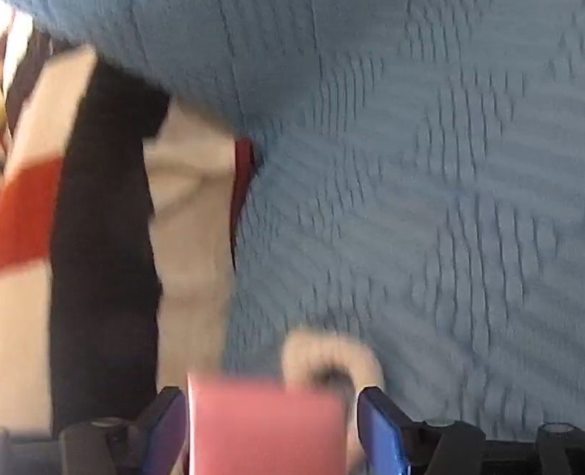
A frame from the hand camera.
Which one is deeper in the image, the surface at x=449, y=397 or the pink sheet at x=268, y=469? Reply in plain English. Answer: For the pink sheet at x=268, y=469 versus the surface at x=449, y=397, the deeper object is the surface at x=449, y=397.
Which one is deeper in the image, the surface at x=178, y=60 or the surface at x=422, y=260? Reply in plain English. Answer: For the surface at x=422, y=260 versus the surface at x=178, y=60, the deeper object is the surface at x=178, y=60.
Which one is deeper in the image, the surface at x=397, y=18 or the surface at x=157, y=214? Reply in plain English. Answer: For the surface at x=157, y=214 versus the surface at x=397, y=18, the deeper object is the surface at x=157, y=214.
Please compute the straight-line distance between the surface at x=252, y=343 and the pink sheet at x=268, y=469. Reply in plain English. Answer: The real-world distance between the surface at x=252, y=343 and the pink sheet at x=268, y=469 is approximately 20.5 cm.
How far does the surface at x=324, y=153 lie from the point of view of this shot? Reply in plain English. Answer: Relative to the camera, the surface at x=324, y=153 sits at a depth of 32.6 cm.
